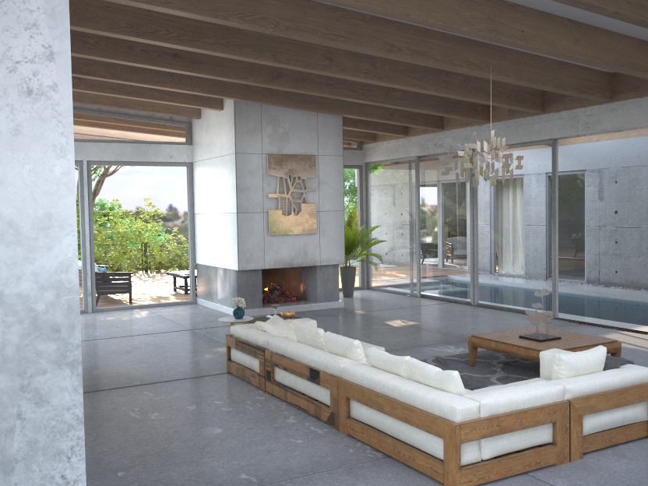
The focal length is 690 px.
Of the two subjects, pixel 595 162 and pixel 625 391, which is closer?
pixel 625 391

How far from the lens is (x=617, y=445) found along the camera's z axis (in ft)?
16.3

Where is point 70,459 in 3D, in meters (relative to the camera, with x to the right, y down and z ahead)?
(-0.82, 0.70, 2.21)

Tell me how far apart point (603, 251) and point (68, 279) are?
46.8ft

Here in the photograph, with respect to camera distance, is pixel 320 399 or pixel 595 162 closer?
pixel 320 399

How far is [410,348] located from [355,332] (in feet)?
4.45

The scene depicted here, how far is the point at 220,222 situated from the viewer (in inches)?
467

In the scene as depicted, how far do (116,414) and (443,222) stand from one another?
8238mm

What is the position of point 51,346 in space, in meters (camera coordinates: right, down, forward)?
(-0.86, 0.33, 2.18)

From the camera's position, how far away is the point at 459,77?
9.64 m

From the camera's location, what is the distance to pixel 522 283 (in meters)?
11.2

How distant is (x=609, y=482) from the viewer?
4.32 m

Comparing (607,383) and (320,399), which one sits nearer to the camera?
(607,383)

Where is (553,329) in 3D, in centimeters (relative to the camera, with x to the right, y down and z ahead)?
(255, 96, 771)

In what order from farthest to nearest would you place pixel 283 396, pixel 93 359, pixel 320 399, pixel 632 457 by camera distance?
pixel 93 359 > pixel 283 396 > pixel 320 399 > pixel 632 457

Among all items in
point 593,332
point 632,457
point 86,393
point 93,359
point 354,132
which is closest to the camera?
point 632,457

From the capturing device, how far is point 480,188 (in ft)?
39.3

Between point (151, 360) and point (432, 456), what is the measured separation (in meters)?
4.55

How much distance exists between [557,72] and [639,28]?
146 centimetres

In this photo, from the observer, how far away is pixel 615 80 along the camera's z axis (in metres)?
9.38

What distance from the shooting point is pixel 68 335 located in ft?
7.21

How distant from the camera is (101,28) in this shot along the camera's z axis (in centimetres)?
723

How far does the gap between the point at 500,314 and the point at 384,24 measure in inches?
216
